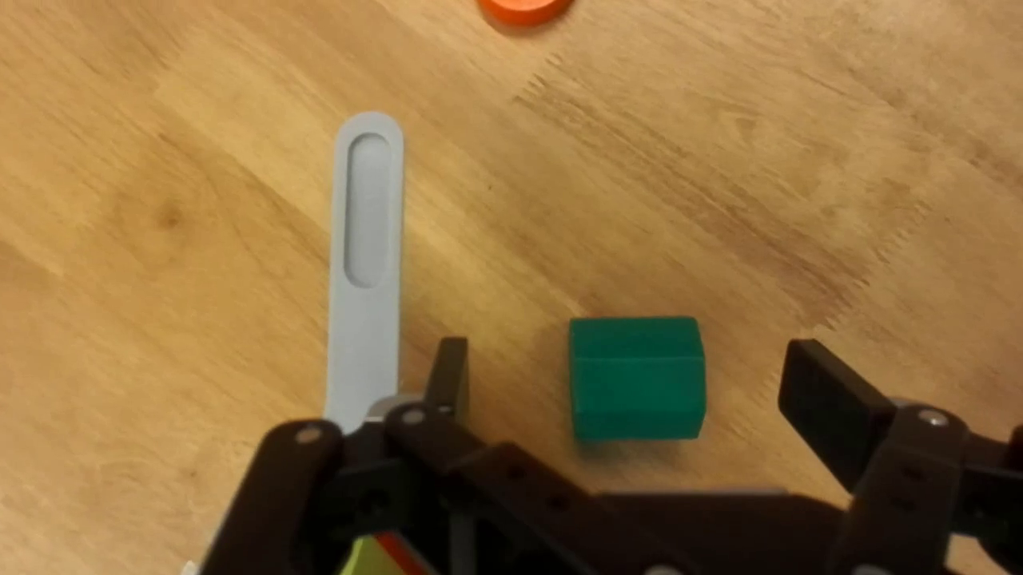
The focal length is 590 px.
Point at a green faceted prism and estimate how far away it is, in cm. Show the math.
Position in the image: (638, 380)
Endpoints: (569, 380), (705, 377)
Apparent size = sqrt((705 - 569)^2 + (380 - 377)^2) = 136 px
Actual size ≈ 3.8 cm
Distance = focal length * actual size / apparent size = 590 * 3.8 / 136 = 16.5 cm
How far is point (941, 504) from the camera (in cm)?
8.5
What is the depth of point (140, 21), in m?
0.219
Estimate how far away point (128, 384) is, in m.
0.218
